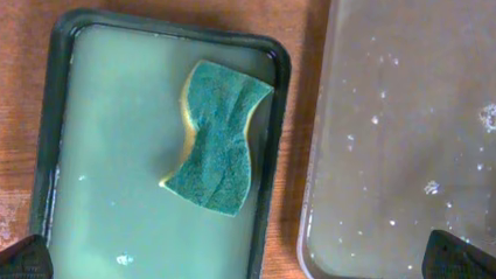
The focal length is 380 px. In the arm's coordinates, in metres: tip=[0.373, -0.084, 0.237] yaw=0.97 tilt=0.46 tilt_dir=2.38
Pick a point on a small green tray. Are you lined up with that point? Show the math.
Small green tray: at (54, 140)
Spot straight below the gripper: (216, 159)
Gap right in the picture ≈ -0.136 m
Gap up in the picture ≈ 0.014 m
Picture right, in the arm's axes = (cos(yaw), sin(yaw)) = (cos(0.97), sin(0.97)) = (0.565, 0.825)
Picture up, in the arm's axes = (-sin(yaw), cos(yaw)) = (-0.825, 0.565)
Move = gap right · picture right + gap up · picture up = -0.136 · (0.565, 0.825) + 0.014 · (-0.825, 0.565) = (-0.088, -0.104) m
Goal = tip + move = (0.373, -0.084) + (-0.088, -0.104) = (0.285, -0.188) m
Distance to move = √((-0.088)² + (-0.104)²) = 0.136 m
Lined up (within 0.02 m)? 0.136 ≥ 0.02, so no
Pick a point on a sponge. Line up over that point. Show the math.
Sponge: at (216, 137)
Spot straight below the gripper: (216, 159)
Gap right in the picture ≈ -0.001 m
Gap up in the picture ≈ 0.019 m
Picture right, in the arm's axes = (cos(yaw), sin(yaw)) = (cos(0.97), sin(0.97)) = (0.565, 0.825)
Picture up, in the arm's axes = (-sin(yaw), cos(yaw)) = (-0.825, 0.565)
Move = gap right · picture right + gap up · picture up = -0.001 · (0.565, 0.825) + 0.019 · (-0.825, 0.565) = (-0.016, 0.010) m
Goal = tip + move = (0.373, -0.084) + (-0.016, 0.010) = (0.357, -0.074) m
Distance to move = √((-0.016)² + 0.010²) = 0.019 m
Lined up before moving (within 0.02 m)? 0.019 < 0.02, so yes
